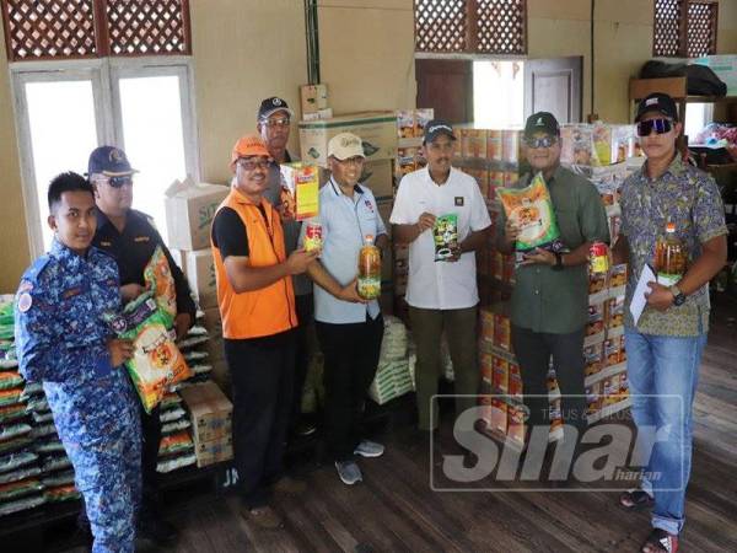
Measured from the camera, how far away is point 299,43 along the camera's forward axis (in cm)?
420

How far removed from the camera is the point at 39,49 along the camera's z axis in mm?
3422

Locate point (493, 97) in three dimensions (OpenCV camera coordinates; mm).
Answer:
(1252, -1795, 6969)

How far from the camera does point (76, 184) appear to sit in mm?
2199

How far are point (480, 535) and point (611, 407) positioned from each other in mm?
1375

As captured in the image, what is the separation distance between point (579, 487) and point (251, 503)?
59.4 inches

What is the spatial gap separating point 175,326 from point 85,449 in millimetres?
674

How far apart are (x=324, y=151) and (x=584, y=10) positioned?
10.0 ft

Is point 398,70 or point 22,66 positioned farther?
point 398,70

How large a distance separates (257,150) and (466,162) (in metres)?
1.67

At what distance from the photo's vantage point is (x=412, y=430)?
3.87 m

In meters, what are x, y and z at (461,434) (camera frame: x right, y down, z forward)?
(0.50, 0.86, 3.76)

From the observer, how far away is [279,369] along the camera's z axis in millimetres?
2969

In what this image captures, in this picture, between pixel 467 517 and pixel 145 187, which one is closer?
pixel 467 517

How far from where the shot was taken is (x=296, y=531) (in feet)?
9.78

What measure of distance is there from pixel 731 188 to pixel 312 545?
18.3 ft

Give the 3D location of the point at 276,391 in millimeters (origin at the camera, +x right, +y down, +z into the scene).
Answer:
(-394, 494, 2984)

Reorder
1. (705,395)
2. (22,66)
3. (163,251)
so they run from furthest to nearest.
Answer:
(705,395), (22,66), (163,251)

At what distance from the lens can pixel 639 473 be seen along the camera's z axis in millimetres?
3305

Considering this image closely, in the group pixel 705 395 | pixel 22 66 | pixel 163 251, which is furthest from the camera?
pixel 705 395

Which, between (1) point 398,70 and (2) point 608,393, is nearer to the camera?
(2) point 608,393

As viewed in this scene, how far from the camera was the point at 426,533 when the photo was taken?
293 centimetres

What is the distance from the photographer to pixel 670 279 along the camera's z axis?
2465 millimetres
